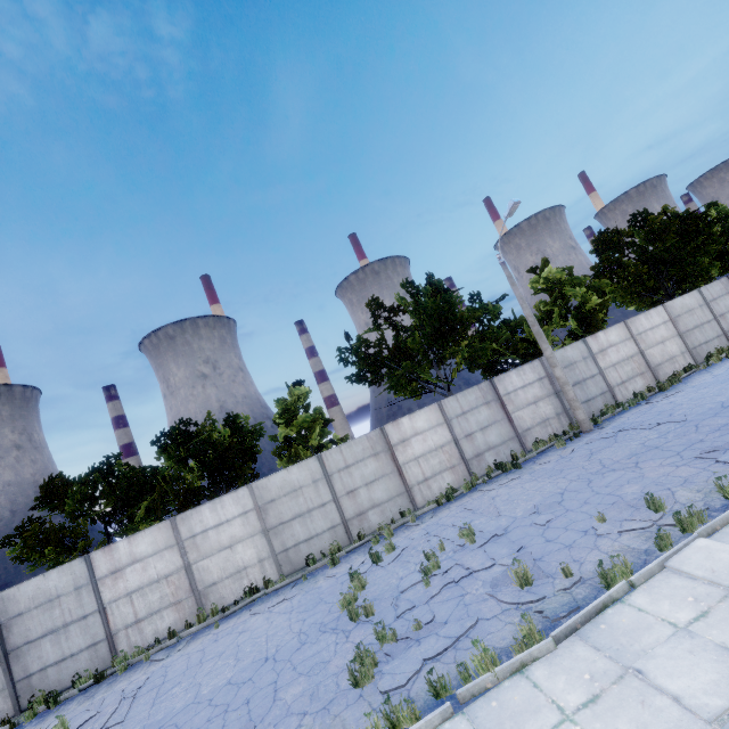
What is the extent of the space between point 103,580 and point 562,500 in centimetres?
1539

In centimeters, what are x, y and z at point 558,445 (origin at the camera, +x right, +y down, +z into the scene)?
(816, 342, 1531)

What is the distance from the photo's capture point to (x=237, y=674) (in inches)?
332

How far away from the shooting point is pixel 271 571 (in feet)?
45.1

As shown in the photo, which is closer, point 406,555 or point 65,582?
point 406,555

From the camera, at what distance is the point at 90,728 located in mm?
8781

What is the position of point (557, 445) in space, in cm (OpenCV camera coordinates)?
(819, 346, 1547)

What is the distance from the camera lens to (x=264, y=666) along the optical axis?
829cm

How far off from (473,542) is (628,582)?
13.8 ft

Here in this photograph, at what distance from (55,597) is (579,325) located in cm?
2565

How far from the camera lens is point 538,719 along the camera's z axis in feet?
14.8

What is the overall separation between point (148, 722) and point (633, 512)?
1174 centimetres

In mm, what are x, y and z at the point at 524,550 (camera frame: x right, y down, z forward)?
(3739, 4351, 8516)

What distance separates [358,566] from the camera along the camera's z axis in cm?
1182

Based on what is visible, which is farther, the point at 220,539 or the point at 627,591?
the point at 220,539

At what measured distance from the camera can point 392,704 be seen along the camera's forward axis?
5688 millimetres

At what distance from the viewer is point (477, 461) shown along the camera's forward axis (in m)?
16.2

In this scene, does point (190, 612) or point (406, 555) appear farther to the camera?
point (190, 612)

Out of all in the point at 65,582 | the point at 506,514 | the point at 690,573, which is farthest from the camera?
the point at 65,582

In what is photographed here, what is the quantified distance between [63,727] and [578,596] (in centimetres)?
1238

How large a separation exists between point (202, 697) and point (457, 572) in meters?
6.36

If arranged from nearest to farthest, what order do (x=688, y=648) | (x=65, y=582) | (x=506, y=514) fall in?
(x=688, y=648) < (x=506, y=514) < (x=65, y=582)

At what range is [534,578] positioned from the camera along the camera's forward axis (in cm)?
729
